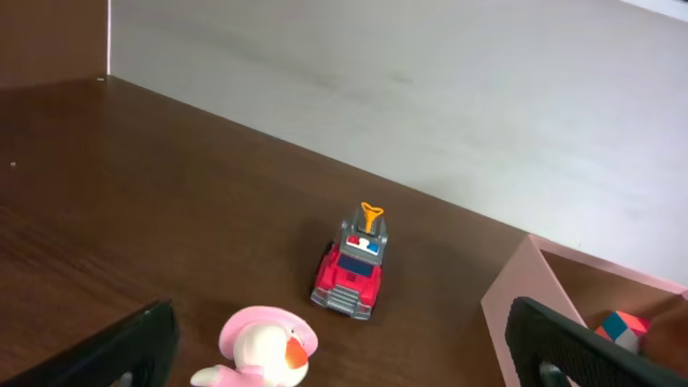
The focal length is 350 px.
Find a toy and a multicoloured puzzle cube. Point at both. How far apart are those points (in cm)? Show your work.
Toy: at (349, 270), depth ≈ 31.2 cm
Multicoloured puzzle cube: at (621, 329), depth ≈ 36.9 cm
Difference across the image ≈ 30.2 cm
Depth difference = 36.9 − 31.2 = 5.7 cm
Straight-line distance = √(difference across the image² + depth difference²) = √(30.2² + 5.7²) = 30.7 cm
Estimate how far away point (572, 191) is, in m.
0.584
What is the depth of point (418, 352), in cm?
31.9
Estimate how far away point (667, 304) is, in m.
0.378
